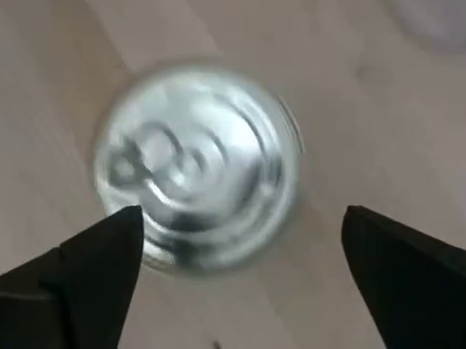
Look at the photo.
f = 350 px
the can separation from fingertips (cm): 7
